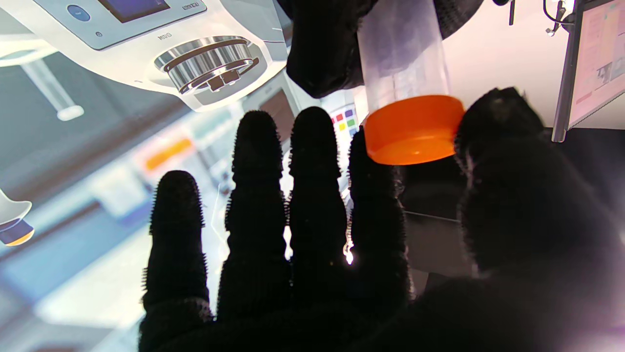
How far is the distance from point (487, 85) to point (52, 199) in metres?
3.94

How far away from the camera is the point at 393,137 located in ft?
0.28

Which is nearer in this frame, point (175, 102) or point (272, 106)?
point (175, 102)

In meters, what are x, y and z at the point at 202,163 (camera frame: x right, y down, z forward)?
(-0.269, -0.033, 0.662)

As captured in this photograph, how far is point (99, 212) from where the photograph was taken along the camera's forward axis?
0.49 m

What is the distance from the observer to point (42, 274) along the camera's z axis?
1.420 feet

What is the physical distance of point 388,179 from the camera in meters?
0.11

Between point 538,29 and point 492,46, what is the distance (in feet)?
1.37

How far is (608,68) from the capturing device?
699 mm

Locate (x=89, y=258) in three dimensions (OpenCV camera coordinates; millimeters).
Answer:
(-405, 149, 482)

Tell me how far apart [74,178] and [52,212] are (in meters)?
0.06

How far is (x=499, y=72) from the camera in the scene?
10.024 ft

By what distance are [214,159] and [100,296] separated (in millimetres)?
365

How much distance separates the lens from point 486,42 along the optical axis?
9.781 ft

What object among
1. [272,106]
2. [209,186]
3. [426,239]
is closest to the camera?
[209,186]

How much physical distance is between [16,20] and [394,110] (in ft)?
2.02

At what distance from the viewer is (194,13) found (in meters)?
0.66

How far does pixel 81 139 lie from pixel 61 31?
18.3cm

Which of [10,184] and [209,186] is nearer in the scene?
[10,184]

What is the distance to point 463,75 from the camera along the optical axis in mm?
3302

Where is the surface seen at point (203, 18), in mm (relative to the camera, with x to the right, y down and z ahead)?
(-275, -406, 682)

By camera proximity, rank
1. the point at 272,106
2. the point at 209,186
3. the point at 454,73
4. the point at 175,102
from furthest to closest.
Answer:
the point at 454,73, the point at 272,106, the point at 209,186, the point at 175,102
